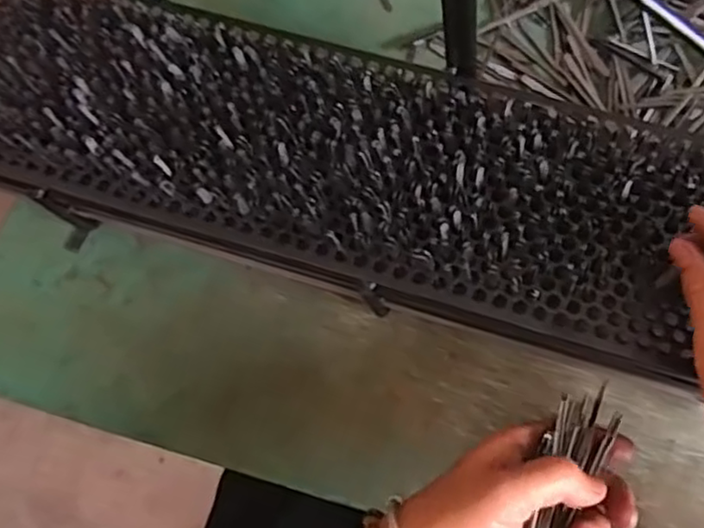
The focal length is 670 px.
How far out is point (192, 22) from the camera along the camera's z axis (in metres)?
0.450

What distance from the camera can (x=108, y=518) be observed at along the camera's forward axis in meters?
1.087

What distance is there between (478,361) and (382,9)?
0.277 metres

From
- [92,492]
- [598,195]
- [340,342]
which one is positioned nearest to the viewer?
[598,195]

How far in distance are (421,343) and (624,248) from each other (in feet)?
0.479

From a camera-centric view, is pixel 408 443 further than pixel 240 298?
No

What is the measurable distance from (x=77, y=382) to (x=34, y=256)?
0.101m

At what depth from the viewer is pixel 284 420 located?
0.437 m

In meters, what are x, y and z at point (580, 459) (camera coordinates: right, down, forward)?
(0.118, 0.100, 0.328)

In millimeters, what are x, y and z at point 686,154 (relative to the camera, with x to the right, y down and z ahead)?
(194, -64, 358)

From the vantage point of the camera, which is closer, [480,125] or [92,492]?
[480,125]

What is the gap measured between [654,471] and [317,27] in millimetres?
397

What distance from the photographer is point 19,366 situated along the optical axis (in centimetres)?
48.3

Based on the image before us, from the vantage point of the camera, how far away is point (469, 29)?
37.3 centimetres

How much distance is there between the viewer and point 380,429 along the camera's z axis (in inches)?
16.54

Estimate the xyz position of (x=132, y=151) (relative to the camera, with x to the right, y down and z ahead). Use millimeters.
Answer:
(-125, -67, 425)

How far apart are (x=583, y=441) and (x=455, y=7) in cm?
24.1

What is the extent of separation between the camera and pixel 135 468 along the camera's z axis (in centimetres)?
109.5

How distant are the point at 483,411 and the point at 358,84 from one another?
0.215 m

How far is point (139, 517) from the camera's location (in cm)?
109.2

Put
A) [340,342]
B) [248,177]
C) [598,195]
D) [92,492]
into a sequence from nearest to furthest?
[598,195], [248,177], [340,342], [92,492]

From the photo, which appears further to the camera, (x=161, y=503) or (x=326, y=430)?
(x=161, y=503)

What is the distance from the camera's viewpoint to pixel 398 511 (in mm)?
307
